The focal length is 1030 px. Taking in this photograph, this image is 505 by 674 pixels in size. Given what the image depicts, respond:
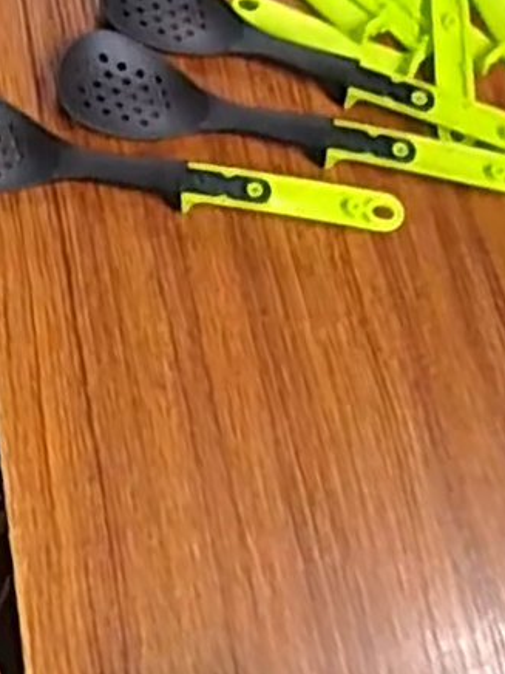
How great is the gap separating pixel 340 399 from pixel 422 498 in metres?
0.04

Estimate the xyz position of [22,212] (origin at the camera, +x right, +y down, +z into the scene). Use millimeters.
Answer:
(-82, -44, 362)

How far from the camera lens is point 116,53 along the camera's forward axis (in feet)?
1.23

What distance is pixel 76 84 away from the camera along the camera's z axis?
368 mm

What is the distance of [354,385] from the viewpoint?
36.2 cm

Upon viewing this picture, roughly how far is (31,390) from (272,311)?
87mm

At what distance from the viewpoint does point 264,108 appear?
0.38 meters

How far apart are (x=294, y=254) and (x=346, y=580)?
0.11m

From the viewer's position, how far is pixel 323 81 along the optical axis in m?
0.39

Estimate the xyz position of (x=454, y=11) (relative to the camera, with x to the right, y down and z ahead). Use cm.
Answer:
(8.0, -12.7, 40.1)

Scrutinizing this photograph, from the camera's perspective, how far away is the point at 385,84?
0.38 metres

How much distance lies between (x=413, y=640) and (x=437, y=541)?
31mm

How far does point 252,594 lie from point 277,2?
8.62 inches

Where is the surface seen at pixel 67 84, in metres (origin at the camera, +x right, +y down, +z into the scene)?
(-0.068, -0.093, 0.368)

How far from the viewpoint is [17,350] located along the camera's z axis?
1.144ft

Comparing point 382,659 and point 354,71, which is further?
point 354,71

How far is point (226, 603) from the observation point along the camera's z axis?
1.109 ft

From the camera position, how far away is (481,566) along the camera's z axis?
13.77 inches

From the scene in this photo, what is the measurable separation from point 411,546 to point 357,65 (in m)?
0.17

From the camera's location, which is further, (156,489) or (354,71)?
(354,71)
